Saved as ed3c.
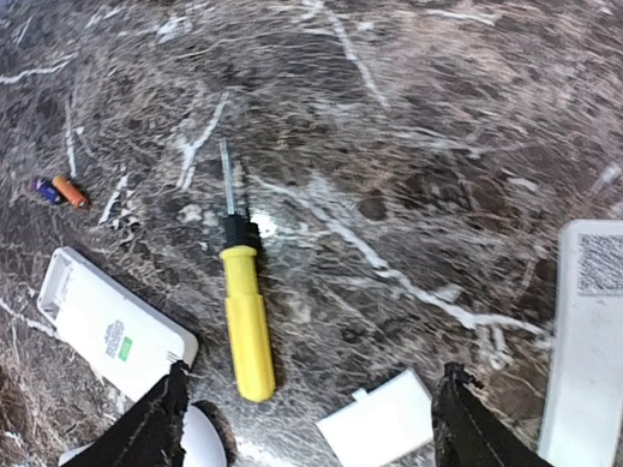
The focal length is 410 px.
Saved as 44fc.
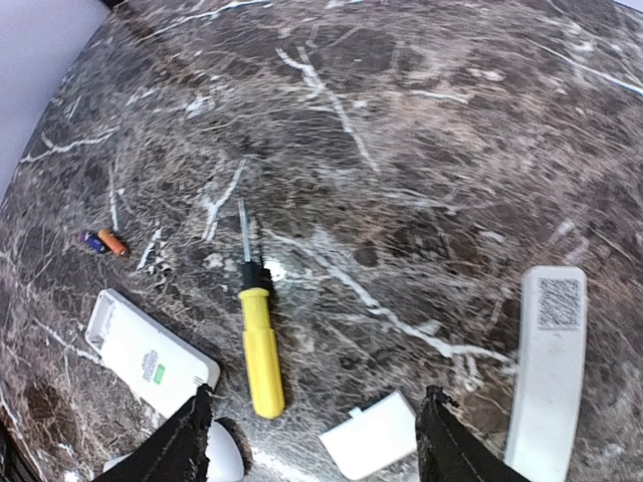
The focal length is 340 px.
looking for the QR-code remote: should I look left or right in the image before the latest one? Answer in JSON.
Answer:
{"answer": "right"}
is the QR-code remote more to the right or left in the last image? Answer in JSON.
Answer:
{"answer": "right"}
